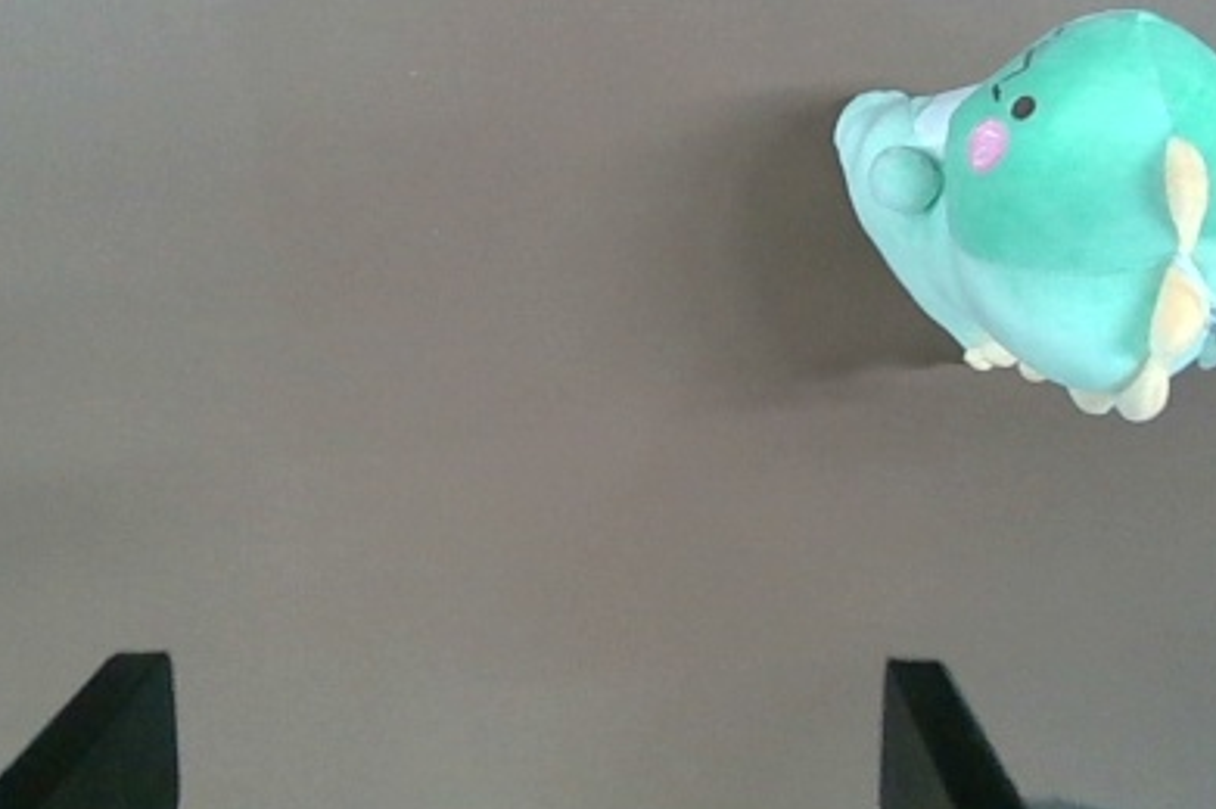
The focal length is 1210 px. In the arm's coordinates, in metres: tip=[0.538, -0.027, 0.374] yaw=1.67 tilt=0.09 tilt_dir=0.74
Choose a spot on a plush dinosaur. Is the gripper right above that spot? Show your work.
Plush dinosaur: at (1080, 206)
Going straight down, the gripper lands at: (542, 228)
Gap right in the picture ≈ 0.166 m
Gap up in the picture ≈ 0.032 m
Picture right, in the arm's axes = (cos(yaw), sin(yaw)) = (cos(1.67), sin(1.67)) = (-0.099, 0.995)
Picture up, in the arm's axes = (-sin(yaw), cos(yaw)) = (-0.995, -0.099)
Move = gap right × picture right + gap up × picture up = 0.166 × (-0.099, 0.995) + 0.032 × (-0.995, -0.099) = (-0.048, 0.162) m
Goal = tip + move = (0.538, -0.027) + (-0.048, 0.162) = (0.490, 0.135) m
Length of the move = √((-0.048)² + 0.162²) = 0.169 m
Lined up (within 0.02 m)? 0.169 ≥ 0.02, so no
